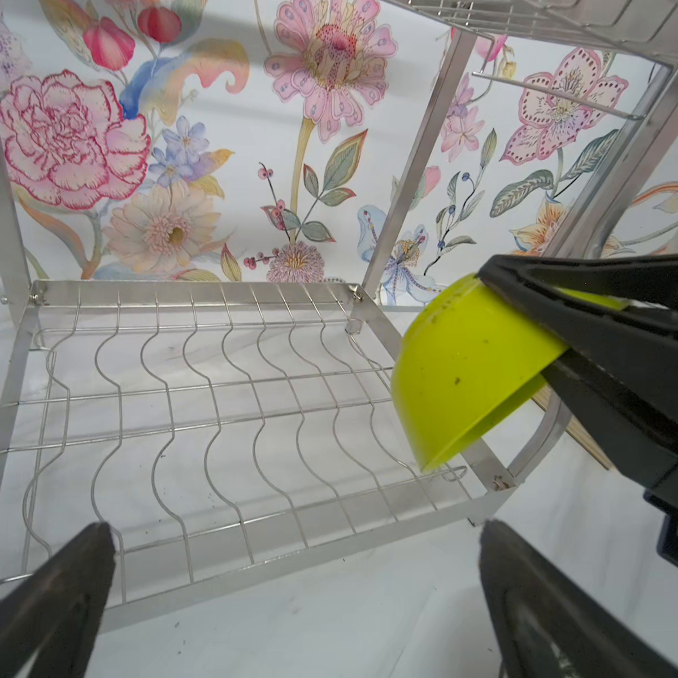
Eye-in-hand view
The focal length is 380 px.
Which is it for the lime bowl at pixel (464, 376) to reach the rack at pixel (200, 411): farther from the camera, or closer to it? -> farther
Is the end effector's horizontal position to the left of the lime bowl at pixel (464, 376)? Return a boolean. -> true
which way does the lime bowl at pixel (464, 376) need to move to get to the rack at pixel (200, 411)? left or right? -> left
